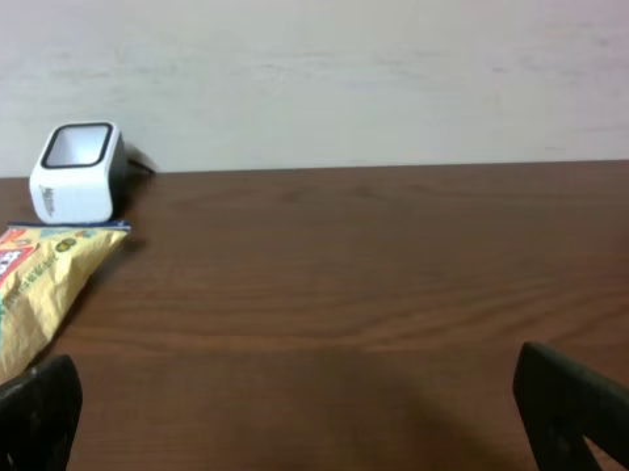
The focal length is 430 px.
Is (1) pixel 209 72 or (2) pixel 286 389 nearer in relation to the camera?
(2) pixel 286 389

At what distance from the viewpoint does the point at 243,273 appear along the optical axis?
400 millimetres

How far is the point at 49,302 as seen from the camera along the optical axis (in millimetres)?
320

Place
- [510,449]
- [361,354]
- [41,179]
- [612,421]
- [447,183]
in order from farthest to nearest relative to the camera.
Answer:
[447,183], [41,179], [361,354], [510,449], [612,421]

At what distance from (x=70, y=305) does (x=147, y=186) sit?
10.23 inches

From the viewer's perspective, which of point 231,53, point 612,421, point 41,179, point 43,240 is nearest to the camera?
point 612,421

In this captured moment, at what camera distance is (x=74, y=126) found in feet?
1.671

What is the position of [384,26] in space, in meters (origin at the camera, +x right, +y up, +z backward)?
(0.085, 0.257, -0.528)

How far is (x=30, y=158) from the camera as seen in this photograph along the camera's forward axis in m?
0.583

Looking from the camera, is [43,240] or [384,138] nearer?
[43,240]

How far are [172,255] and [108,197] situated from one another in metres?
0.114

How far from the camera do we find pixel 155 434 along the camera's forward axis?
0.843 ft

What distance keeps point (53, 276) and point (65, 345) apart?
57 mm

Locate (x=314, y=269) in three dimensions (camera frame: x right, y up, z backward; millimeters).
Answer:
(-1, -32, -405)

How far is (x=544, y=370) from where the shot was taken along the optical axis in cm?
8.8

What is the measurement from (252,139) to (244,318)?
1.035ft

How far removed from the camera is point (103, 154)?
47.7cm

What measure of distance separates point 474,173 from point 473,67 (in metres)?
0.138

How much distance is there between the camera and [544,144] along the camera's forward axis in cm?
61.7

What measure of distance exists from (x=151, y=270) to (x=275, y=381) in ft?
0.596

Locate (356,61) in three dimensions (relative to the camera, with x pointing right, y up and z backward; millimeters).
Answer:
(53, 223, -546)

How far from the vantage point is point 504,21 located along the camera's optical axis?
0.534 metres

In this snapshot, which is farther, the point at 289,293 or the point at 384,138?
the point at 384,138
